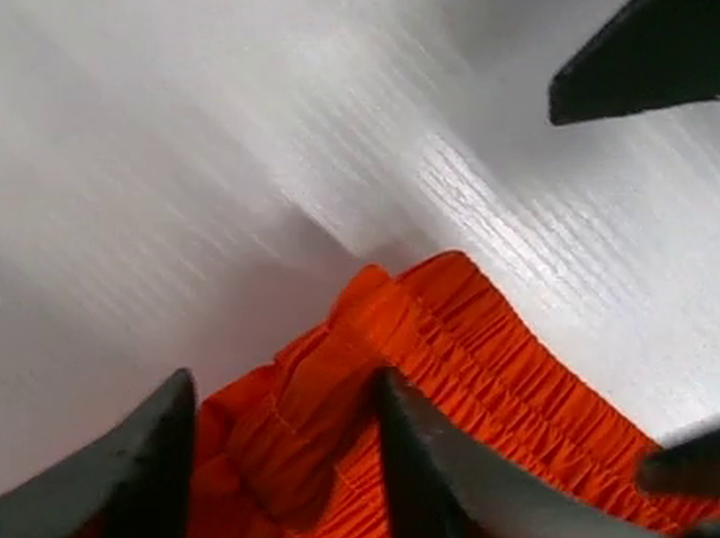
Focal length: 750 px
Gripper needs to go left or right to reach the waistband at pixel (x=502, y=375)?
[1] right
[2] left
1
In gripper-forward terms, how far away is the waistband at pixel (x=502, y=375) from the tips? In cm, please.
0.9 cm
